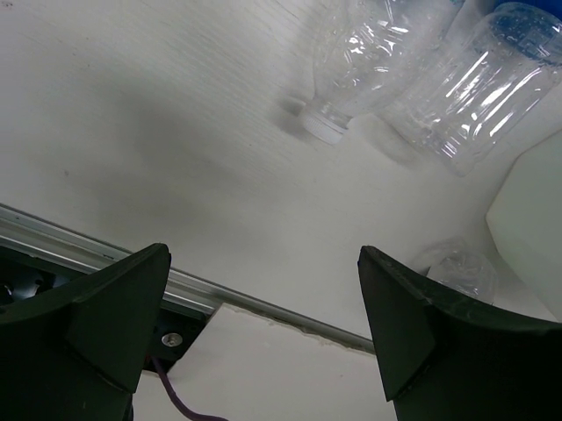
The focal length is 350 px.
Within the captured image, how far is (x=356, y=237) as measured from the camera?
0.321m

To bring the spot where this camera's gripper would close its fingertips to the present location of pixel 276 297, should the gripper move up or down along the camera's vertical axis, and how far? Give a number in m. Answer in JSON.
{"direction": "down", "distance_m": 0.068}

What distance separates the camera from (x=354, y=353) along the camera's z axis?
1.337 feet

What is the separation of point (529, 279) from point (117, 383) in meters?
0.322

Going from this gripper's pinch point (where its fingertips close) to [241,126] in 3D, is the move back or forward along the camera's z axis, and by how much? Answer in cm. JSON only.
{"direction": "forward", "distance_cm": 10.2}

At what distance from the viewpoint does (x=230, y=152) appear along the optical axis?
0.852 feet

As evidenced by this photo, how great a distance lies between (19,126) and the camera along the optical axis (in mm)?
229

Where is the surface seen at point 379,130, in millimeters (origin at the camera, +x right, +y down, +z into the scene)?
(82, -65, 268)

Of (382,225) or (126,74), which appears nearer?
(126,74)

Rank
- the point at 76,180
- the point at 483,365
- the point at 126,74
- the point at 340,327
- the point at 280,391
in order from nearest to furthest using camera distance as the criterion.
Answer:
1. the point at 483,365
2. the point at 126,74
3. the point at 76,180
4. the point at 340,327
5. the point at 280,391

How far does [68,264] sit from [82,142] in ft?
0.360

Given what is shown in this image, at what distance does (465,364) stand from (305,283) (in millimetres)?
280

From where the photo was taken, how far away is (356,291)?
36.0 cm

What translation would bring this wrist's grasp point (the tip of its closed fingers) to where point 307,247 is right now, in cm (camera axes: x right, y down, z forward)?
(3.6, 1.5, 17.0)

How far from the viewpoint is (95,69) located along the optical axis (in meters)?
0.218

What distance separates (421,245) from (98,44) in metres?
0.315

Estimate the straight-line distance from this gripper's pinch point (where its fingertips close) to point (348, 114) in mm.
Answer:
119

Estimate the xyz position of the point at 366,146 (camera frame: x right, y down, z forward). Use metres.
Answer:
(0.073, -0.053, 0.274)

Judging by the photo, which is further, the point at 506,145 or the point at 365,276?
the point at 506,145

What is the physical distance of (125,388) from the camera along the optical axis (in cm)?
10.8

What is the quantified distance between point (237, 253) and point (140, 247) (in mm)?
83

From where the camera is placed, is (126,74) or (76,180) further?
(76,180)

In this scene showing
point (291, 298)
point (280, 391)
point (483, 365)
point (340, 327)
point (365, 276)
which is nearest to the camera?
point (483, 365)

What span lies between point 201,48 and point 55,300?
0.187 metres

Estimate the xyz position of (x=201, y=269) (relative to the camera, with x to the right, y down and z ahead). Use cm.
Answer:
(-6.6, 5.1, 31.4)

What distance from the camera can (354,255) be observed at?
13.10 inches

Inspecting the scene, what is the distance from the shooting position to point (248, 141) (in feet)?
0.845
